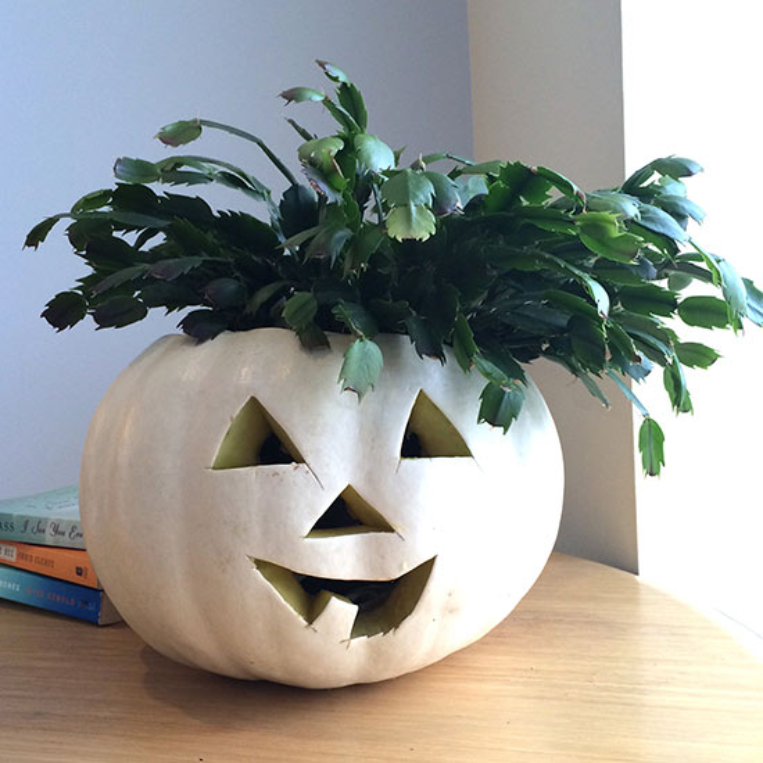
For this image, determine the depth of the spot at pixel (606, 154). Tell me briefly.
The spot at pixel (606, 154) sits about 105.3 cm away.
how far away is the jagged carved mouth at (350, 597) from the white pumpkin at (272, 525)
Tell me briefly.
About 8.6 cm.
Report the depth value at the jagged carved mouth. Tell me briefly.
I'd say 79.5 cm.
i need the depth for the white pumpkin
Tell me briefly.
73.6 cm.
From the camera, how far is the spot at pixel (491, 464)? Tell me briefly.
Depth: 77.6 cm.
